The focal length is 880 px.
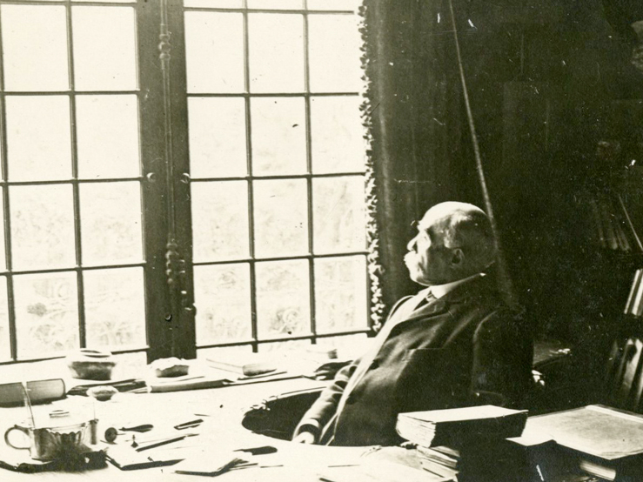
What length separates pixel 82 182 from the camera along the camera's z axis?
3.71 metres

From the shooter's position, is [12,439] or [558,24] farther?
[558,24]

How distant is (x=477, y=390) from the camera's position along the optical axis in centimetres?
267

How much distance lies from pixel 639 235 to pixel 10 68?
9.31ft

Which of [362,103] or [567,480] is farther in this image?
[362,103]

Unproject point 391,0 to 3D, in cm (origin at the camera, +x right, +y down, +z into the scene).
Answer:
(31, -108, 394)

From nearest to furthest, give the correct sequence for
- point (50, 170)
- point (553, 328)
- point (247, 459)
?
point (247, 459) < point (50, 170) < point (553, 328)

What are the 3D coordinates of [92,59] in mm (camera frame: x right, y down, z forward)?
(-949, -753, 3686)

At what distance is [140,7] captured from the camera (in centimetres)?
369

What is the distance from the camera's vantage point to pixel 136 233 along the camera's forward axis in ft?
12.4

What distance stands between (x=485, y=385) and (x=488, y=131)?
1.84 metres

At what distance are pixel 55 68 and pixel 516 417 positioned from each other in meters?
2.45

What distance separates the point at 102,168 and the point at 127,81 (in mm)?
379

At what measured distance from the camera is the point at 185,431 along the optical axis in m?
2.51

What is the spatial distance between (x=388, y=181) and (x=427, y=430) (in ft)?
6.70

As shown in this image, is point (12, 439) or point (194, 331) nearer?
point (12, 439)

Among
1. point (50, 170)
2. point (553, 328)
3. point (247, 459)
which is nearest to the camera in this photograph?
point (247, 459)

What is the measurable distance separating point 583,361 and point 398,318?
62.9 inches

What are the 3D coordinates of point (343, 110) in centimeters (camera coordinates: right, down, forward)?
(10, -61, 414)

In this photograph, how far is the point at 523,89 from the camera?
415cm

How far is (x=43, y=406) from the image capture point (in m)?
2.80

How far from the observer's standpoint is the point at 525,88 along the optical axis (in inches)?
164

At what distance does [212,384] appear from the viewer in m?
3.09
